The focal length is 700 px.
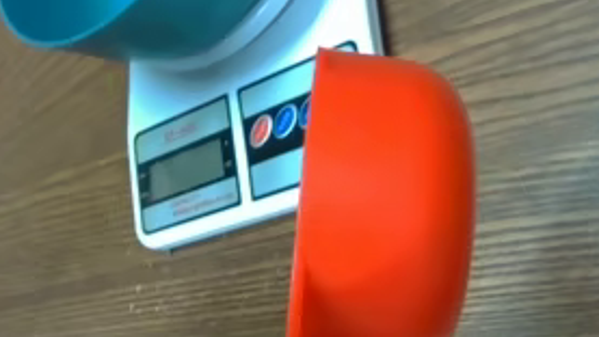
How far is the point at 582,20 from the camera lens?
0.874 ft

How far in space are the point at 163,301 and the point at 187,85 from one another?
0.367ft

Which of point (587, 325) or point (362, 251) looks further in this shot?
point (587, 325)

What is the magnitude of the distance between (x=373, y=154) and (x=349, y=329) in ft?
0.088

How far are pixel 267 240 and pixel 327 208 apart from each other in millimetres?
230

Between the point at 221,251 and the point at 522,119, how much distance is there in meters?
0.158

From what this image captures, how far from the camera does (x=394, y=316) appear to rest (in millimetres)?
107

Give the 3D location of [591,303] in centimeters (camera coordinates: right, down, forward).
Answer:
(10.0, 4.6, 23.8)

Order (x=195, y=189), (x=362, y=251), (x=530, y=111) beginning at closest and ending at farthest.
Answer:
(x=362, y=251)
(x=530, y=111)
(x=195, y=189)

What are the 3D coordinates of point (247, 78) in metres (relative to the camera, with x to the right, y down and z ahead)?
(-0.025, -0.043, 0.335)

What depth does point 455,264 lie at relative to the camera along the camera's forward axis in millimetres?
109

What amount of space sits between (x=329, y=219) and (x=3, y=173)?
442 millimetres

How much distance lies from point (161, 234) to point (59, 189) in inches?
4.88

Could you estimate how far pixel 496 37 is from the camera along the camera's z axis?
28.7 cm

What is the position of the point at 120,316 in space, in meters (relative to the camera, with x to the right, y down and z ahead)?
(-0.097, 0.080, 0.380)

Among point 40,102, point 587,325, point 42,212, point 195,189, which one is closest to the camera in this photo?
point 587,325

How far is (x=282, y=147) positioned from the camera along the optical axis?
0.318 m

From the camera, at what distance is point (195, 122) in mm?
351

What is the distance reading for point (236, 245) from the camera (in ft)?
1.127

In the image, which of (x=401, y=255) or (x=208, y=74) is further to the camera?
(x=208, y=74)

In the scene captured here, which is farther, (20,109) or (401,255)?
(20,109)

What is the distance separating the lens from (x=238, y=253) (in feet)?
1.118

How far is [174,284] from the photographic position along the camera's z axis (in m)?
0.362
